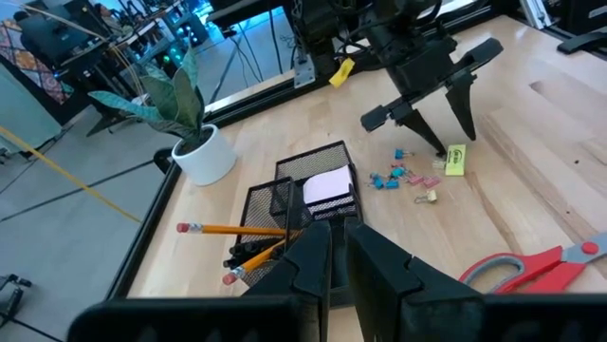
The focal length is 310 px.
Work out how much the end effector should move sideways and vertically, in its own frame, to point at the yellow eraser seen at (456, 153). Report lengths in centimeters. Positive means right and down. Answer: (+18.1, +5.3)
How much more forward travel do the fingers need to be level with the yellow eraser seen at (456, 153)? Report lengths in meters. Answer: 0.281
